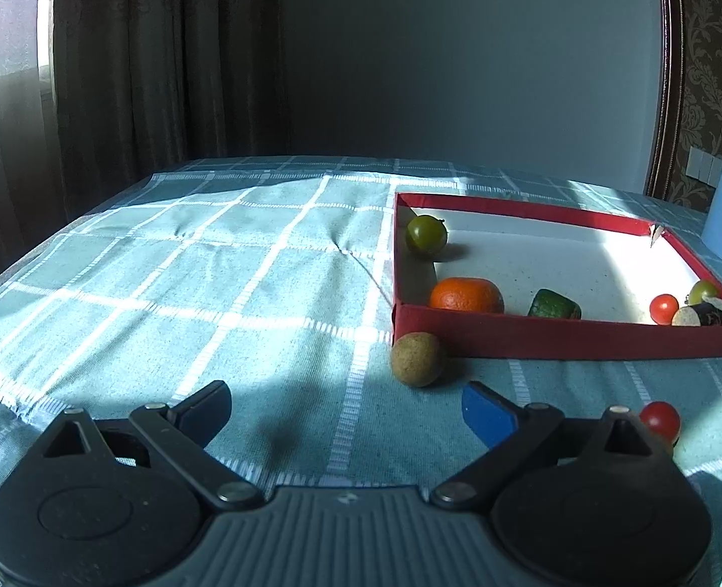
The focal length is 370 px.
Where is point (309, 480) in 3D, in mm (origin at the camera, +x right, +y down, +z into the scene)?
(-21, 77, 139)

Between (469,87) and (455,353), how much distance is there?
1067mm

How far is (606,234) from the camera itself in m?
0.339

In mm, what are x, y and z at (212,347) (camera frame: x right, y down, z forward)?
(-88, 32, 208)

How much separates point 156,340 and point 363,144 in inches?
44.75

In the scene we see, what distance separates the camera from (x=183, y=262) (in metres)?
0.293

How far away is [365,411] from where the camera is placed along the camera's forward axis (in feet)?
0.575

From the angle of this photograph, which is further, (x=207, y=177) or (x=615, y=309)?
(x=207, y=177)

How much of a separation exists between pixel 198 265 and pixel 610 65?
1200mm

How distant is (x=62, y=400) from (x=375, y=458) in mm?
176

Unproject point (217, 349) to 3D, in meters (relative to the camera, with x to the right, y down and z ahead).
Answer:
(-0.084, 0.033, 0.206)

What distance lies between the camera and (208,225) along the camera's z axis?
0.355 m

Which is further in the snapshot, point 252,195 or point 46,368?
point 252,195

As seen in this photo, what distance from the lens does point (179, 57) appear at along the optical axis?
0.742 m

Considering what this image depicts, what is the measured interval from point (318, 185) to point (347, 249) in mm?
181

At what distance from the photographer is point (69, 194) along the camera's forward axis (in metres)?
0.585

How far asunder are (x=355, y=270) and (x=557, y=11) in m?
1.118

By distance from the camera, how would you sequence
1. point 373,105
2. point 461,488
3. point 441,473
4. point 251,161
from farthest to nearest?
point 373,105 > point 251,161 > point 441,473 > point 461,488

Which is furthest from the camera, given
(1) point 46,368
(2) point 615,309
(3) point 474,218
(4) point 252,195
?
(4) point 252,195

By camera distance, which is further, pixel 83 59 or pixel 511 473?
pixel 83 59

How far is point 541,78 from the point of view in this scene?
89.2cm

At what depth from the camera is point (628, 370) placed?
0.195 meters

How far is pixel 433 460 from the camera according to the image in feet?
0.496
